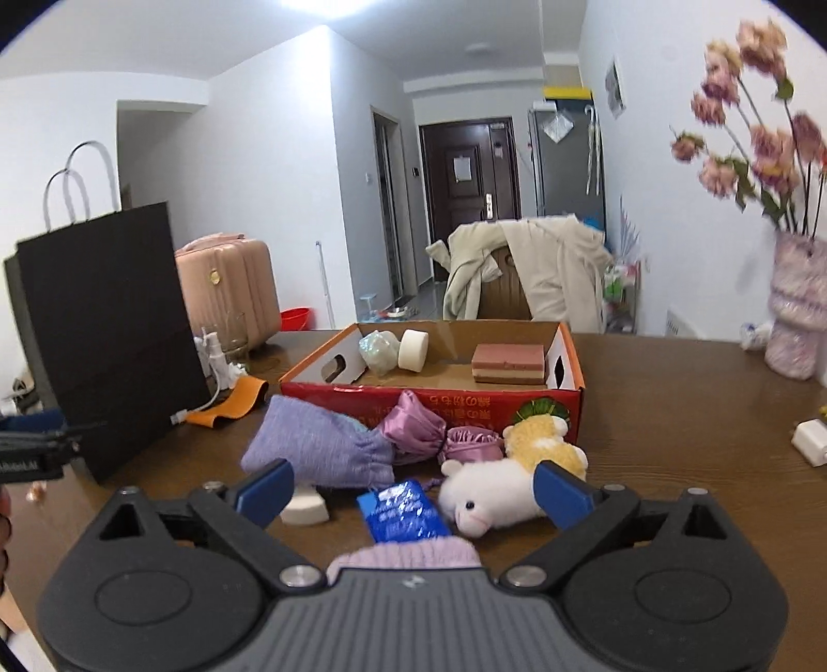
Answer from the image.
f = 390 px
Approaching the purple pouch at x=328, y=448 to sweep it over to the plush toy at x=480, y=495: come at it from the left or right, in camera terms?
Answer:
Left
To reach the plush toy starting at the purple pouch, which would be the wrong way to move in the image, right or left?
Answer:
Left
